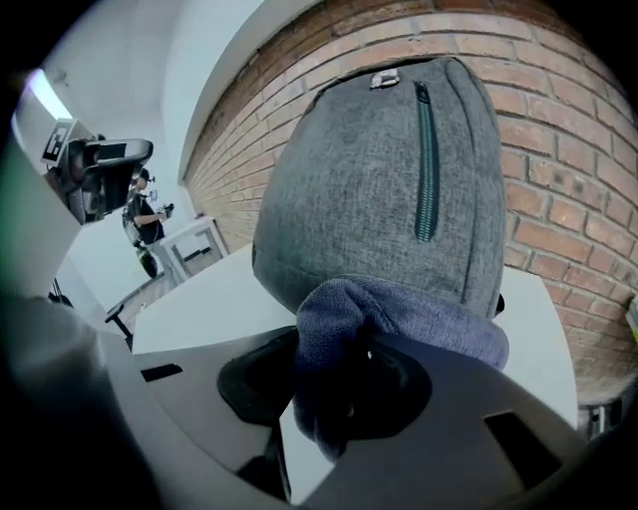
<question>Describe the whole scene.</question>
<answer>A grey backpack with a dark green zip stands on a white table in front of a brick wall. In the foreground, a gripper with black fingertips has a blue-grey cloth between them. In the background on the left, a person in dark clothes stands near a white table.</answer>
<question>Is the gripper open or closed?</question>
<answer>It looks mostly closed, with cloth between its black fingertips.</answer>
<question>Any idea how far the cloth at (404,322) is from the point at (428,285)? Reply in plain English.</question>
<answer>My estimate is 2.7 cm.</answer>
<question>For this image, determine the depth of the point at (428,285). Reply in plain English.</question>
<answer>Roughly 7.9 cm from the viewpoint.</answer>
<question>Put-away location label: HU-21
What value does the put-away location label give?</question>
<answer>HU-21</answer>
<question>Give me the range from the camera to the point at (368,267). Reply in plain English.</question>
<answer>The camera is 9.4 cm from the point at (368,267).</answer>
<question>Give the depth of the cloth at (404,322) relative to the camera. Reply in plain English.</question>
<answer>The camera is 8.2 cm from the cloth at (404,322).</answer>
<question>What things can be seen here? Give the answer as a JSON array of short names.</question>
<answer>["grey backpack", "blue-grey cloth", "gripper", "white table in front", "brick wall", "person in the background", "white table in the background", "dark equipment on the left"]</answer>
